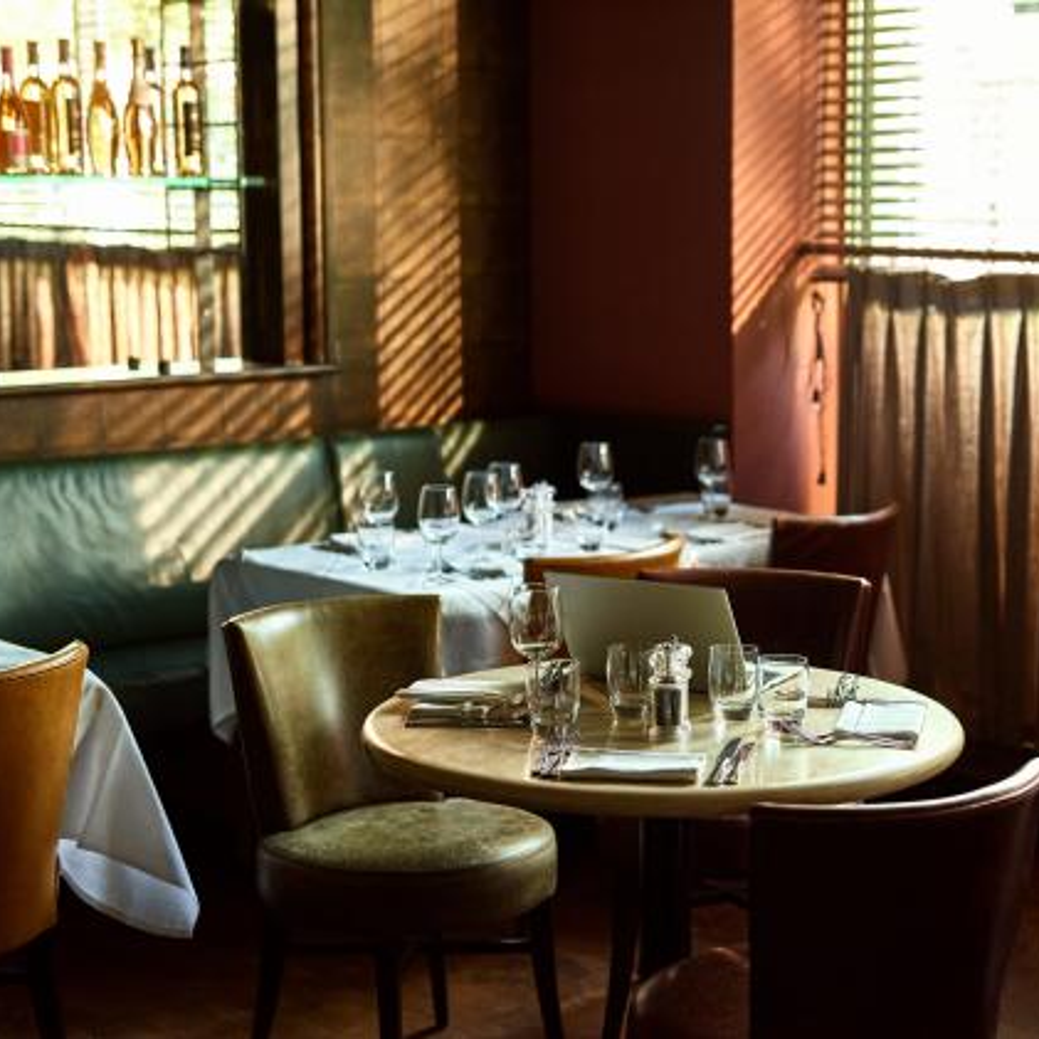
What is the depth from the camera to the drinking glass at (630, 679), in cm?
331.2
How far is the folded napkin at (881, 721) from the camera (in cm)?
341.6
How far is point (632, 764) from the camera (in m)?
3.100
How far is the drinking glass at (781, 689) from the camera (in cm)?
351.9
